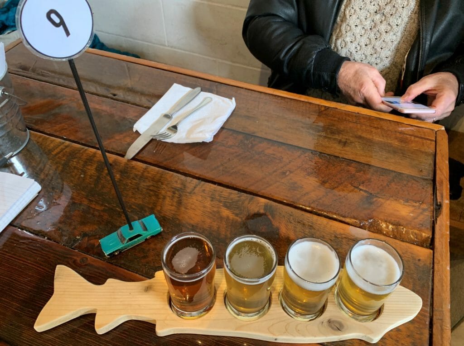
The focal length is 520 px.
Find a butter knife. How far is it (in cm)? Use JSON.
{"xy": [161, 122], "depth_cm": 93.1}
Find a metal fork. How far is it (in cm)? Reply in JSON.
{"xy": [174, 127], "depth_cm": 92.3}
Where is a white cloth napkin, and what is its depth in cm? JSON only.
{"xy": [195, 121], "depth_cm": 93.9}
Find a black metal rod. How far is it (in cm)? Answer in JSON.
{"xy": [99, 139], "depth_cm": 68.9}
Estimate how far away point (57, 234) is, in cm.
77.5
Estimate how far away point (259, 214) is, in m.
0.792
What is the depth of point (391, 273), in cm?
67.4
